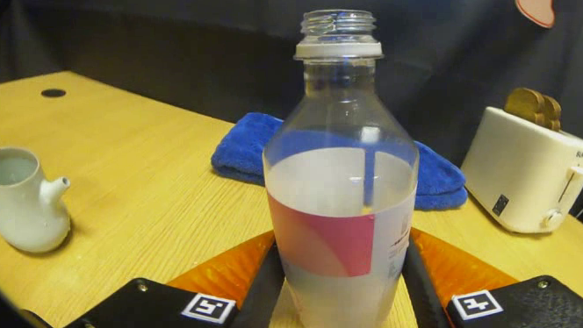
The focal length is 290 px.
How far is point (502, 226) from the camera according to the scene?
299 mm

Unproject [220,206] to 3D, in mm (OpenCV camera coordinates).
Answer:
(-72, 51, 276)

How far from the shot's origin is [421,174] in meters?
0.36

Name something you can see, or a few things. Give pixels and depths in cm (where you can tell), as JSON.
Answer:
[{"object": "teapot", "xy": [20, 200]}, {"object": "towel", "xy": [246, 147], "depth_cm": 34.6}, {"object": "toaster", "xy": [531, 169], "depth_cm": 25.2}, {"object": "bottle", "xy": [341, 182], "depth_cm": 8.5}]

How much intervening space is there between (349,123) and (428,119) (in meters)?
0.45

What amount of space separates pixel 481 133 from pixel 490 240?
0.23m

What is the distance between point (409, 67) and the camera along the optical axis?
419 millimetres

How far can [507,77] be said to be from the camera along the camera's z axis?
40.9cm

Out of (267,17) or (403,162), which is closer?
(403,162)

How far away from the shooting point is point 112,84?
0.48 m

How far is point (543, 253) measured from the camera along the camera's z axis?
23.1 centimetres

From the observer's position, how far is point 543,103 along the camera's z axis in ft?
0.87

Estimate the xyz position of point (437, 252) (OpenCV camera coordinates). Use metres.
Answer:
(0.063, 0.049, 0.109)

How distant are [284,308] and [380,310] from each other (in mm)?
80

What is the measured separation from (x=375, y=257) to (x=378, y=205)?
0.085 ft

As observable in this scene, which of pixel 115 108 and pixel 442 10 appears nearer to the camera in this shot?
pixel 442 10

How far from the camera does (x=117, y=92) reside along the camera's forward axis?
0.51 m

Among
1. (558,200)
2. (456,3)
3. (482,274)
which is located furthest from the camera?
(456,3)
